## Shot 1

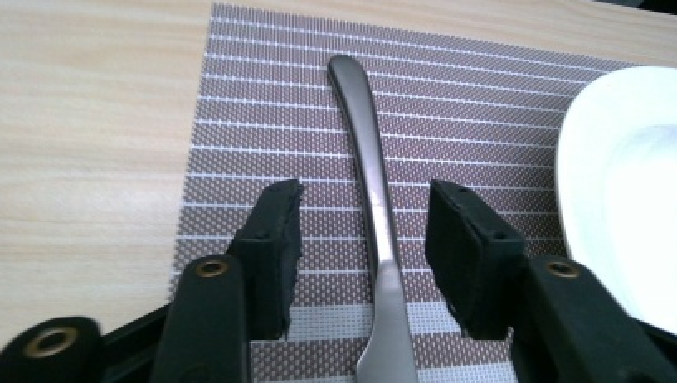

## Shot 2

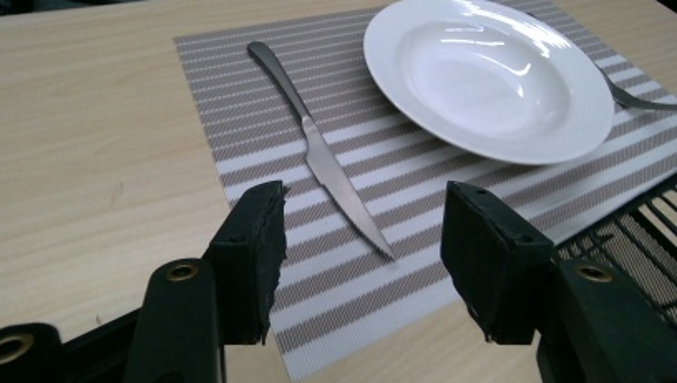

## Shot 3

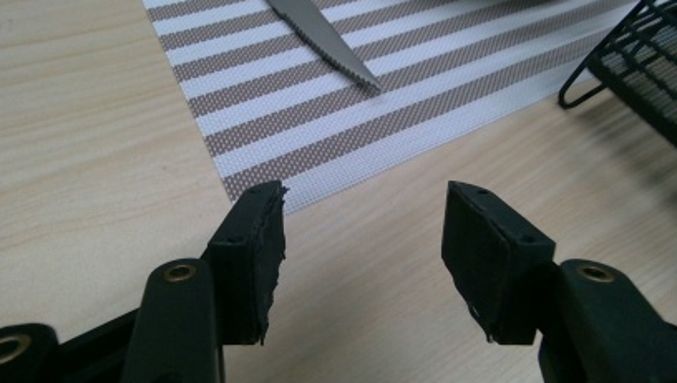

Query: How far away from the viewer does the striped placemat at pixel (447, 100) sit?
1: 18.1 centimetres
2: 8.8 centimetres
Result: 1
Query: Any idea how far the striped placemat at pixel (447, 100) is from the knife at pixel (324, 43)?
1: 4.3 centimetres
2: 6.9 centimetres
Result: 2
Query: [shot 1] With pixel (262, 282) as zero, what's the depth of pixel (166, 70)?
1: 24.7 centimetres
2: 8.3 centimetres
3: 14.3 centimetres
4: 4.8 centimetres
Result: 2
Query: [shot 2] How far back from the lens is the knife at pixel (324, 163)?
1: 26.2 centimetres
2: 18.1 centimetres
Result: 1
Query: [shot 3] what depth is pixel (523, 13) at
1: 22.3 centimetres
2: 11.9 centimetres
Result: 1
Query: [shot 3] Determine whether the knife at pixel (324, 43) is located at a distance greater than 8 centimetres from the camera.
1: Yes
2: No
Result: 1
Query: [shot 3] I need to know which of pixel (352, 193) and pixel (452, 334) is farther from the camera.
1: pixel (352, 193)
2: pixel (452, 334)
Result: 1
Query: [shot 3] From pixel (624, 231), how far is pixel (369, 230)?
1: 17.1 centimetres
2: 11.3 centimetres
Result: 2
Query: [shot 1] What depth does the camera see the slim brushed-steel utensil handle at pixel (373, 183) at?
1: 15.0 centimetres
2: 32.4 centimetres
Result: 1
